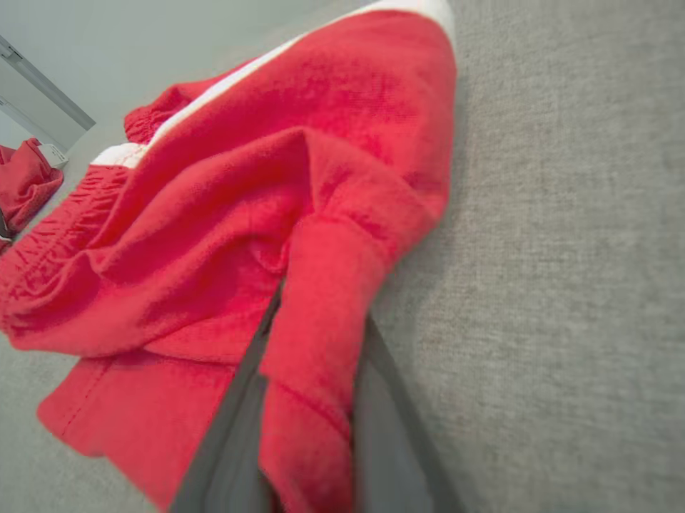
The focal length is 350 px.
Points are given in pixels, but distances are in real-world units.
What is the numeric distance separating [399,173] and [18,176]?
1.347 feet

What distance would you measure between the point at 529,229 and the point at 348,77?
64mm

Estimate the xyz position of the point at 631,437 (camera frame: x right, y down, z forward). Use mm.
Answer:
(54, 34, 71)

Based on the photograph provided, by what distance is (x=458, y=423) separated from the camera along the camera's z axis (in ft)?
0.272

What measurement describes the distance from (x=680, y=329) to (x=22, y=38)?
117.5 centimetres

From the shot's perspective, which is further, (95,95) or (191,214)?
(95,95)

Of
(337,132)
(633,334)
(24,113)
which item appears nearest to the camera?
(633,334)

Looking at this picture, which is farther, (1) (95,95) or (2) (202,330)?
(1) (95,95)

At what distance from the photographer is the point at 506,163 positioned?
111 millimetres

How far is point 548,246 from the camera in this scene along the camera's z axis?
0.310 ft

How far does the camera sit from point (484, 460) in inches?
3.07

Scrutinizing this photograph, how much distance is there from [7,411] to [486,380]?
9.47 inches

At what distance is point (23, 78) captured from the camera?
2.660ft

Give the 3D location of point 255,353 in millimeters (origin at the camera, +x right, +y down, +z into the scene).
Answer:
(-18, 20, 71)

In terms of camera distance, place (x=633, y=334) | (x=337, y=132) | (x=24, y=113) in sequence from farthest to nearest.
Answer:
(x=24, y=113) → (x=337, y=132) → (x=633, y=334)

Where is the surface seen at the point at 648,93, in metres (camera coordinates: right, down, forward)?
(0.086, -0.046, 0.104)

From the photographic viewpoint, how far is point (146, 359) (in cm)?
11.9

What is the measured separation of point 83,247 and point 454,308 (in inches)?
5.27

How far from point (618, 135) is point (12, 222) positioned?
0.450 m

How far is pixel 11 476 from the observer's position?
0.146m

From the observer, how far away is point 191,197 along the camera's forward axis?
0.105 metres

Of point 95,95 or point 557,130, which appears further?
point 95,95

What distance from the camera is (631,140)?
0.100 meters
